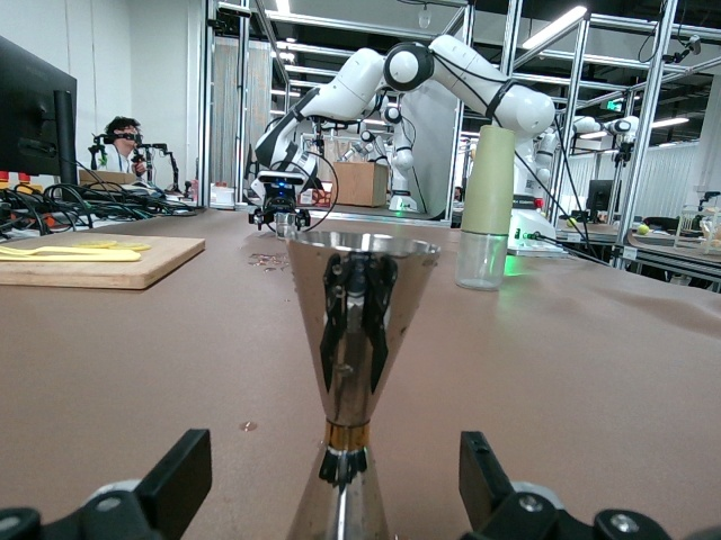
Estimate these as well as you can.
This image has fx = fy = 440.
The gripper, to aim squarely at the jigger, must move in the image up.
Centering the tool tip on the jigger calls for a sideways translation of 1 centimeter right.
